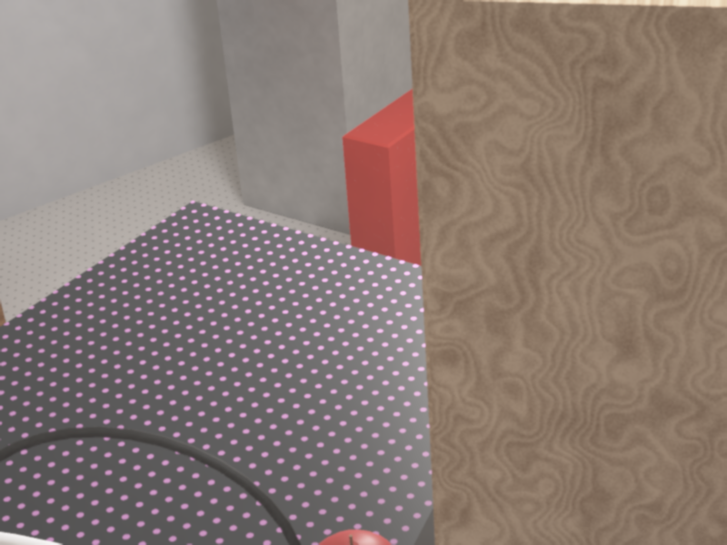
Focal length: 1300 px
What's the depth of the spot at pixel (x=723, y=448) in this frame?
Approx. 70.4 cm
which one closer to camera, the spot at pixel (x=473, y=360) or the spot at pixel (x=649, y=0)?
The spot at pixel (x=649, y=0)
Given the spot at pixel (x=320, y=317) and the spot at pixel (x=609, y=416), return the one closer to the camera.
The spot at pixel (x=609, y=416)
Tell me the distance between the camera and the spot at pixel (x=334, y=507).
Approx. 107.7 cm
